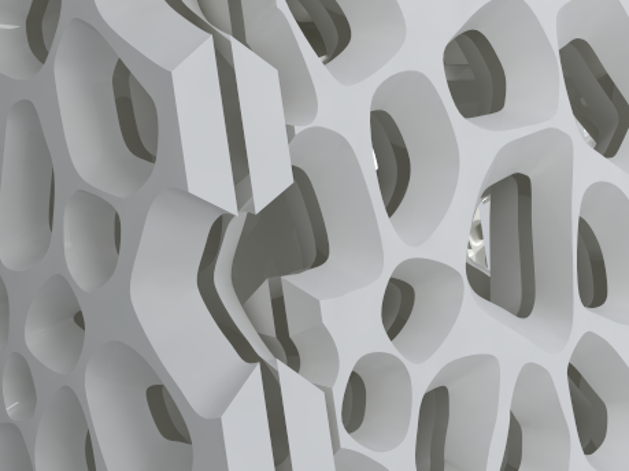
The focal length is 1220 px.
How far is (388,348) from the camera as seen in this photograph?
1.17 meters

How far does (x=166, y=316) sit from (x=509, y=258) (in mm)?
492

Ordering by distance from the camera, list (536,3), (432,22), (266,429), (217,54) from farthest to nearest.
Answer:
(536,3) → (432,22) → (217,54) → (266,429)

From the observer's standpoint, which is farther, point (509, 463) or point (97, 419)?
point (509, 463)

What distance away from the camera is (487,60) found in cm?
149

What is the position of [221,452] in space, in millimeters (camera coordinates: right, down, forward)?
(-80, 187, 1040)

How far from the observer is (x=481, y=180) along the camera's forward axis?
1.29m

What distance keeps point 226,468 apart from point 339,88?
38 cm

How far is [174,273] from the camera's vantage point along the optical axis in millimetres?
1122

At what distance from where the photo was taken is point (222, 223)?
120 centimetres

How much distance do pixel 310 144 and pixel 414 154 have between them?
0.17 meters

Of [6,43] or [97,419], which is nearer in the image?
[97,419]

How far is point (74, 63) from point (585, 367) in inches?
27.1

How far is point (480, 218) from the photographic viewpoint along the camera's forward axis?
533 cm

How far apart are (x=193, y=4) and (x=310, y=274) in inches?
11.2

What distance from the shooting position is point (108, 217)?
47.9 inches

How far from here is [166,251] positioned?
111cm

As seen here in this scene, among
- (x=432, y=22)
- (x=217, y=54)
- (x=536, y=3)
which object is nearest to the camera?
(x=217, y=54)

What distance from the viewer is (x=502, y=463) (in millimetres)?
1385

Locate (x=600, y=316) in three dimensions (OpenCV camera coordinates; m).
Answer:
(0.32, 0.09, 1.40)

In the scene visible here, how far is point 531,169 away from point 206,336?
1.63 feet

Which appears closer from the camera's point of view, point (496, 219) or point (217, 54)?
point (217, 54)

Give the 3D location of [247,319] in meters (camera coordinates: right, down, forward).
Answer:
(-0.07, 0.08, 1.18)
